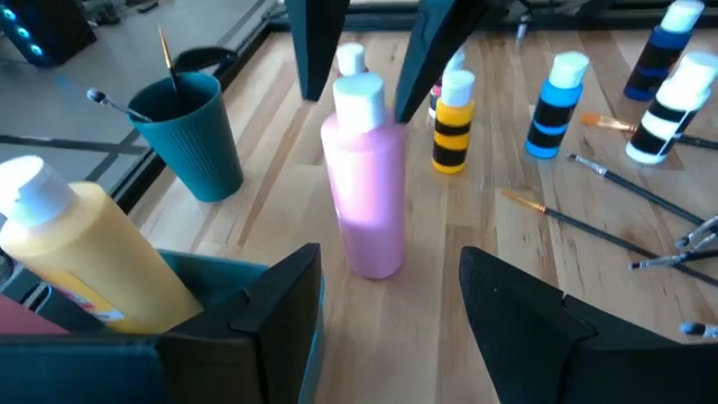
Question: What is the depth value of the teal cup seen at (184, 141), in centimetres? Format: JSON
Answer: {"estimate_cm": 30.5}

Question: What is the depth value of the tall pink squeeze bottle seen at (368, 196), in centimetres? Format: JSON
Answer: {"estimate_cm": 22.1}

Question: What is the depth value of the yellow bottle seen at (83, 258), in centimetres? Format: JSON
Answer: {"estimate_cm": 17.8}

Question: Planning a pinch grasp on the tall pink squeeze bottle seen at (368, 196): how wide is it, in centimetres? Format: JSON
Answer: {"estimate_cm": 4.5}

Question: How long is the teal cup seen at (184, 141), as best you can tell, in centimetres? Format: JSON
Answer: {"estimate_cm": 12.0}

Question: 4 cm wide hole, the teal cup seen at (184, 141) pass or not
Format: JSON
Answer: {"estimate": false}

